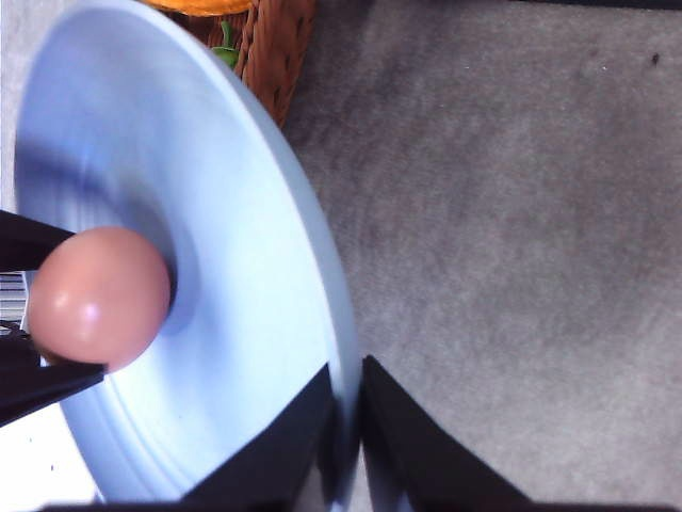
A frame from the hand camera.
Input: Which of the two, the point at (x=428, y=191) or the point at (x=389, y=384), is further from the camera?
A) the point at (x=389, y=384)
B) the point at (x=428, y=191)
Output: B) the point at (x=428, y=191)
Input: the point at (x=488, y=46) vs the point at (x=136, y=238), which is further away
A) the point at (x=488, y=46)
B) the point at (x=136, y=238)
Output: A) the point at (x=488, y=46)
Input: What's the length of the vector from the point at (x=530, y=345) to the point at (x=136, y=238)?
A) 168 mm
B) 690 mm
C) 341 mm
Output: A) 168 mm
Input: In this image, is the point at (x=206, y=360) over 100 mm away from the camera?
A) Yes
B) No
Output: A) Yes
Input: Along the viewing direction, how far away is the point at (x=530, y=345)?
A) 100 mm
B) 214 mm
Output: B) 214 mm
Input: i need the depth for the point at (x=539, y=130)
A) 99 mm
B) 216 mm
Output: B) 216 mm
